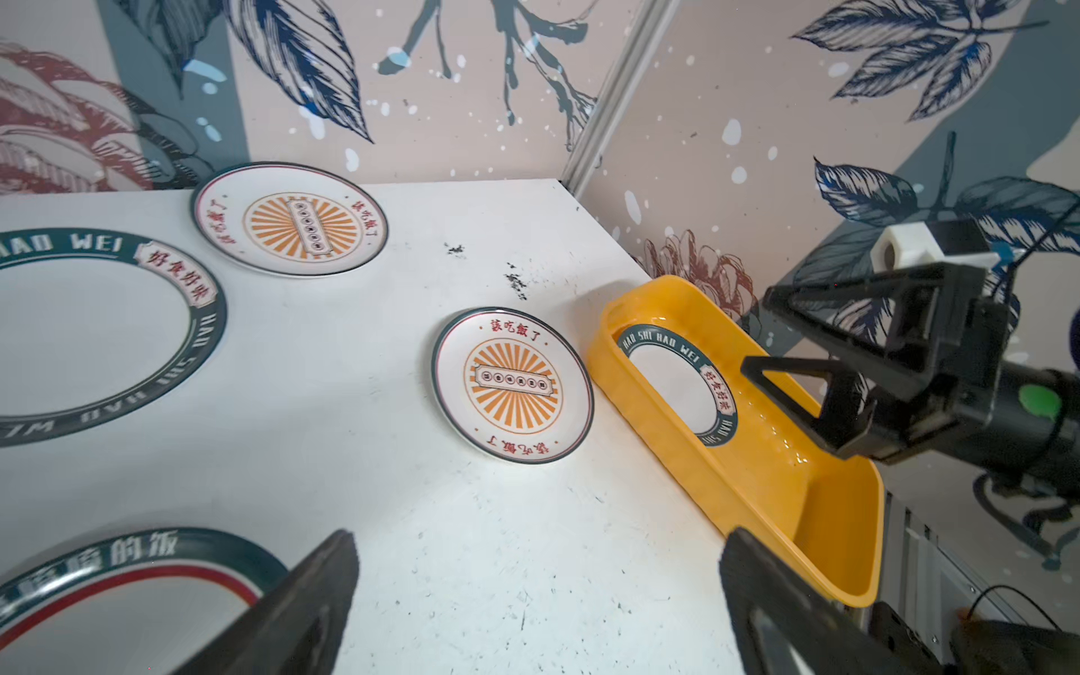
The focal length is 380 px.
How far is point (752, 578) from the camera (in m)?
0.08
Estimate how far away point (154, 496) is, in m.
0.24
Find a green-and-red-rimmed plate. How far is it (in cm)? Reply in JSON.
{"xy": [118, 583], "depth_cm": 20.5}
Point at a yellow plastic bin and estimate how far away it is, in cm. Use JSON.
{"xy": [776, 485], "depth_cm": 47.6}
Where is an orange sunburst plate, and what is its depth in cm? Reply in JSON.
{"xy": [512, 385], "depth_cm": 40.6}
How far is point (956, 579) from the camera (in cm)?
50.8
